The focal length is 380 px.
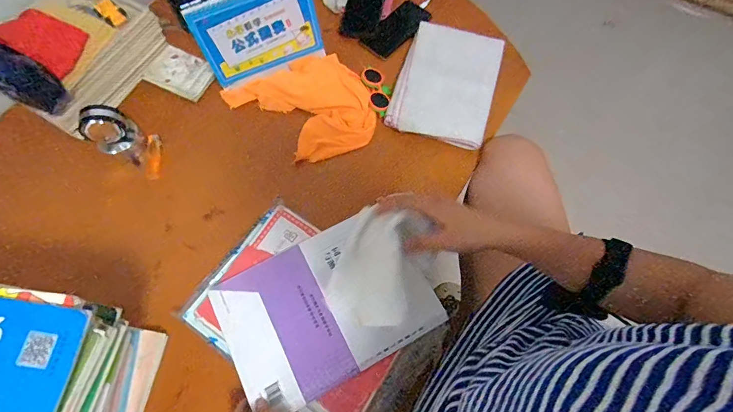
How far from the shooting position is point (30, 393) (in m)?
0.34

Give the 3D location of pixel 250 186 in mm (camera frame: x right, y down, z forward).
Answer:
(-206, -35, 667)

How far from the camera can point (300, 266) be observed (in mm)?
574

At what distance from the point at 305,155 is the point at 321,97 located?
11.6 centimetres

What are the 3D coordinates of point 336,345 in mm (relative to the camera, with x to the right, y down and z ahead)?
(-42, 197, 533)

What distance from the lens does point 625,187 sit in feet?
2.15

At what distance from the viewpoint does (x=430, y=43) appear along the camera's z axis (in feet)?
2.34

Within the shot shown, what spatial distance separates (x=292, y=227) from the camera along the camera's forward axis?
60.2 centimetres

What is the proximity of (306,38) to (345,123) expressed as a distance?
0.574ft

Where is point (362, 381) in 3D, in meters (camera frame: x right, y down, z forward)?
(-0.005, 0.243, 0.522)

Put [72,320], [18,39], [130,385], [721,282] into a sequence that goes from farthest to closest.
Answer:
1. [18,39]
2. [130,385]
3. [72,320]
4. [721,282]

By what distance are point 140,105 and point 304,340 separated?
54.7 cm

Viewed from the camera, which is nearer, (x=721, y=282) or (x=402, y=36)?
(x=721, y=282)

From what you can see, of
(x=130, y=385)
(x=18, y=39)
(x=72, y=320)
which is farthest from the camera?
(x=18, y=39)

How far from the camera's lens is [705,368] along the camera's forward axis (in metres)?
0.21

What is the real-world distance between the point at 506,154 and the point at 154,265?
61.9 cm

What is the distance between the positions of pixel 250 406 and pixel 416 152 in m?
0.47

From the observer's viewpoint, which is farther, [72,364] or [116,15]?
[116,15]

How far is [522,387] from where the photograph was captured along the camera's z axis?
0.31 m

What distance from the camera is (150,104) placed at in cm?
72.1

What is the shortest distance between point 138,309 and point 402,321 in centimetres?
40.9

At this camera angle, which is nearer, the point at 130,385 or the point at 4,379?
the point at 4,379

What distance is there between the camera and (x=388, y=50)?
28.99 inches
